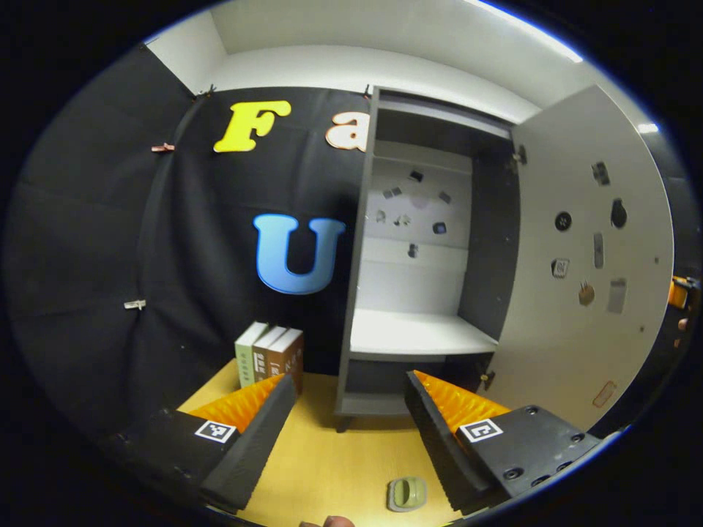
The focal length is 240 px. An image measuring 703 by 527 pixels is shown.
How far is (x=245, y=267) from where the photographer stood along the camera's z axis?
31.55 inches

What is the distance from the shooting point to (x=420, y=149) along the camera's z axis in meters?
0.706

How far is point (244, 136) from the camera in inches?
29.34

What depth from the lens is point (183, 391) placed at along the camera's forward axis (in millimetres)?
707

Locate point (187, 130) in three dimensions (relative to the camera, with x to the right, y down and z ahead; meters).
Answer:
(-0.711, -0.663, 0.667)

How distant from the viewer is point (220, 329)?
79.1 cm

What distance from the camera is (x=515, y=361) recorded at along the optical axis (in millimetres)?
356

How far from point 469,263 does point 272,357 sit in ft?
2.163

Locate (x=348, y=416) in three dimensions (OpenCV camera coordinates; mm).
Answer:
(-7, 442, 480)

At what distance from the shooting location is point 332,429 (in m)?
0.489

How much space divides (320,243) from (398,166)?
41.2 centimetres

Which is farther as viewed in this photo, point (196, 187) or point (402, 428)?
point (196, 187)

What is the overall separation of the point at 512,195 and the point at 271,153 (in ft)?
2.744

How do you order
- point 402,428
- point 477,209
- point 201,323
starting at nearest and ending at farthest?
point 402,428, point 477,209, point 201,323

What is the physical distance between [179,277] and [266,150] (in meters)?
0.656

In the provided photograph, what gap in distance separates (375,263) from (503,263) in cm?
37.5

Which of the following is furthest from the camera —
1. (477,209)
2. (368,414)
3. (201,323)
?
(201,323)

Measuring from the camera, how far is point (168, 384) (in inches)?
25.74

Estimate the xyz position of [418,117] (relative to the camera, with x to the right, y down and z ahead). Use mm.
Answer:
(169, -416, 462)

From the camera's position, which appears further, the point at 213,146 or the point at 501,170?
the point at 213,146

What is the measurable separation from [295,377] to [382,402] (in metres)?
0.267

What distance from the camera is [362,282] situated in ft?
2.336

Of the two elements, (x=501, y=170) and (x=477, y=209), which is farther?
(x=477, y=209)
